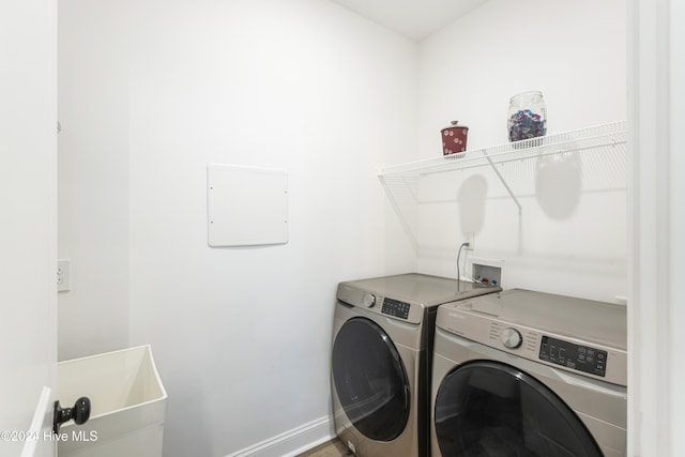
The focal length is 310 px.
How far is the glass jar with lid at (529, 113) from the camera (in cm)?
142.8
